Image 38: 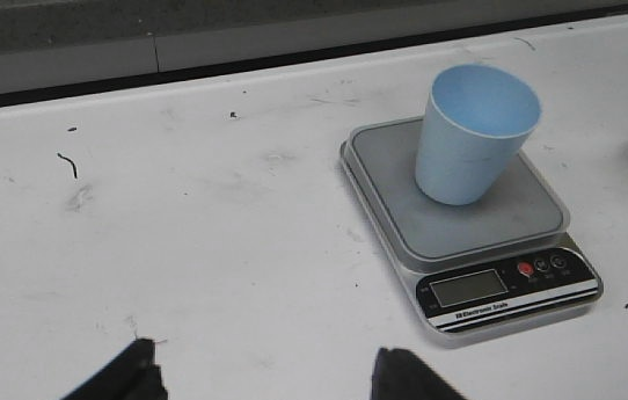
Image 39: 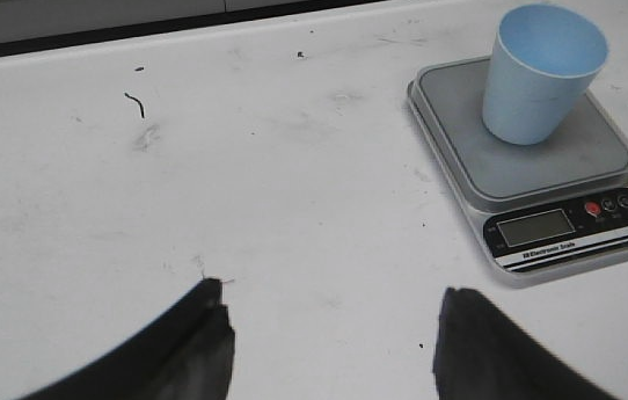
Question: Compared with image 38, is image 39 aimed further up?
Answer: no

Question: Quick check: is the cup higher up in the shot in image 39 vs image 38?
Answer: yes

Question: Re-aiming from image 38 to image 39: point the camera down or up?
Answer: down

